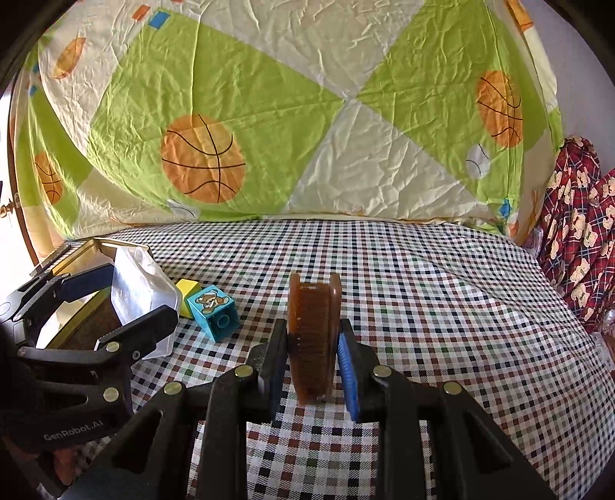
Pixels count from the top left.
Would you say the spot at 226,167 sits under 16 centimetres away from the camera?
no

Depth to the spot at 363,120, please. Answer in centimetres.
30.2 centimetres

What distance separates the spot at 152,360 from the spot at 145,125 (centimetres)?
37.4 centimetres

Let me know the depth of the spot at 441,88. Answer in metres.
0.259 metres

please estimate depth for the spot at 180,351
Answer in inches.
7.1 inches

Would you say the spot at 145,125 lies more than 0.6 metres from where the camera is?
no

